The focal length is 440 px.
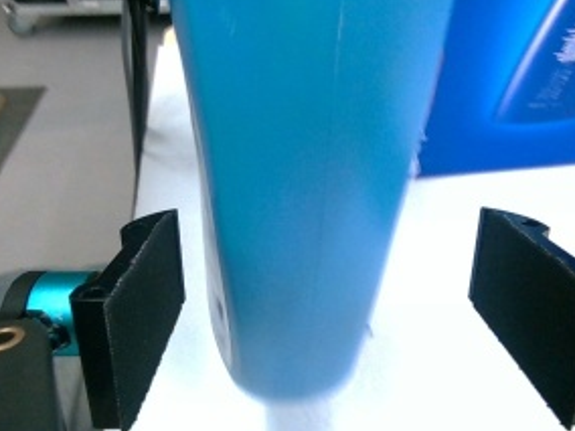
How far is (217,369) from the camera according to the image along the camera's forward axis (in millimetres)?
220

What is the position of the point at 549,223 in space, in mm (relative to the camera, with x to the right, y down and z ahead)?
(170, 5, 287)

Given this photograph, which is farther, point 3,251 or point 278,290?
point 3,251

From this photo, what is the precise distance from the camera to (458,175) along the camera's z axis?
0.315 m

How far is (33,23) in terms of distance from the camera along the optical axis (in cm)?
179.4

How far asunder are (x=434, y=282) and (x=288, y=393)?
14.9 centimetres

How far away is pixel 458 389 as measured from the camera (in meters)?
0.215

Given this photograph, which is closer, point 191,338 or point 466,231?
point 191,338

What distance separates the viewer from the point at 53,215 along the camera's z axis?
1.125 metres

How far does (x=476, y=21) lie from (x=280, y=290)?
0.638 feet

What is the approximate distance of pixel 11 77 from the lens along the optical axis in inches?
60.99

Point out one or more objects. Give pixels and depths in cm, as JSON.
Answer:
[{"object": "blue box", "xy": [561, 59], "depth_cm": 24.9}]

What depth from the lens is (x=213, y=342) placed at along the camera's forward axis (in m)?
0.229

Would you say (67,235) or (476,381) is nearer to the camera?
(476,381)

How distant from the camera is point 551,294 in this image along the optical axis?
0.076 metres

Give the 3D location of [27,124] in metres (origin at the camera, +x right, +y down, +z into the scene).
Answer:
(-0.824, -0.289, 1.371)

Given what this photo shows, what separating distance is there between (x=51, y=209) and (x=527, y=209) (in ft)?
3.766

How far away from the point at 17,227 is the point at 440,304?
1148 mm
